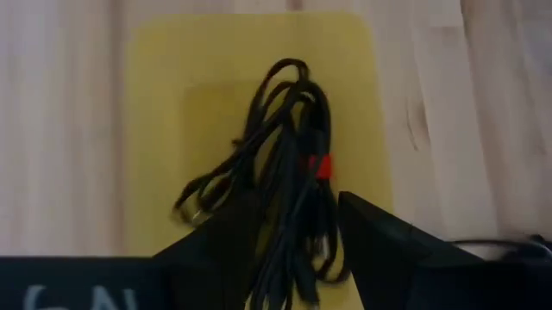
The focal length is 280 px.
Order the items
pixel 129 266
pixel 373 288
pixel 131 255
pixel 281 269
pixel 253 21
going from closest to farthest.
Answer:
1. pixel 129 266
2. pixel 373 288
3. pixel 281 269
4. pixel 131 255
5. pixel 253 21

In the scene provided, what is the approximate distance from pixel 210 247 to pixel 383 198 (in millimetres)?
163

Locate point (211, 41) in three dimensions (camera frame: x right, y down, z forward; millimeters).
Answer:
(-49, -85, 205)

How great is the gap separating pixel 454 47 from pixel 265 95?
0.156 m

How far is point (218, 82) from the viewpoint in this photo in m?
0.201

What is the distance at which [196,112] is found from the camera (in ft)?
0.648

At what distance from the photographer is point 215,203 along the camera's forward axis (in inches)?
7.07

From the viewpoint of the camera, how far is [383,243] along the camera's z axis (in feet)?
0.237

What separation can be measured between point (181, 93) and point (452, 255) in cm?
18.7

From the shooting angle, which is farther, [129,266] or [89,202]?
[89,202]

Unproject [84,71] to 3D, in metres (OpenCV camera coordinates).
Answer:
(-0.137, -0.061, 0.196)

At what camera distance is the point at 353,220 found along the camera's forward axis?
0.091 m

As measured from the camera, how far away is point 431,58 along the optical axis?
0.215m

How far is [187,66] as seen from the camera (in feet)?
0.661

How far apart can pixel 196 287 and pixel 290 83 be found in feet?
0.563

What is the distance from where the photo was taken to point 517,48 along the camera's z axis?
0.726 ft

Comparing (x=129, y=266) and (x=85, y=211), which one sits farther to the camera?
(x=85, y=211)

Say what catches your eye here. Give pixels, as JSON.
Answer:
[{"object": "red tie", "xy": [323, 167]}]
